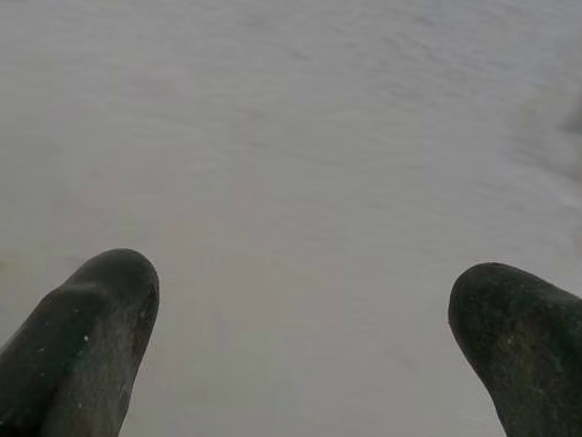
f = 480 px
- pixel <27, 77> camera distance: 22.5 cm
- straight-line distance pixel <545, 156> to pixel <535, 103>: 2.2 cm
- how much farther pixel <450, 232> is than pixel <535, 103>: 3.1 cm
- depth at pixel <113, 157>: 23.6 cm
